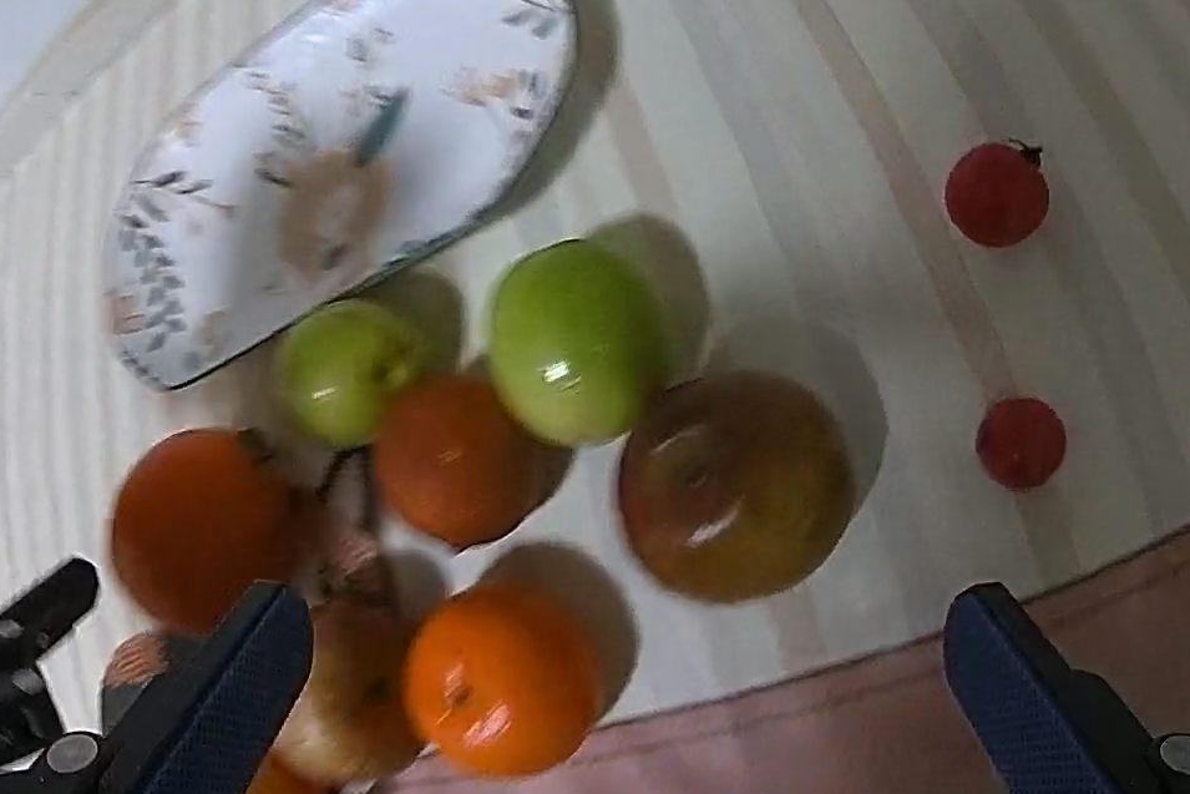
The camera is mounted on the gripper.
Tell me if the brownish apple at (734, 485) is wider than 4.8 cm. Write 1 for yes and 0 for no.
1
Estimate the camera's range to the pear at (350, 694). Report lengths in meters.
0.219 m or so.
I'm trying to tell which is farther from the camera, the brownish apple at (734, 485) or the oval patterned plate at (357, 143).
The oval patterned plate is deeper.
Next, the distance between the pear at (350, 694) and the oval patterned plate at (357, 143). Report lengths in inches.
~8.8 in
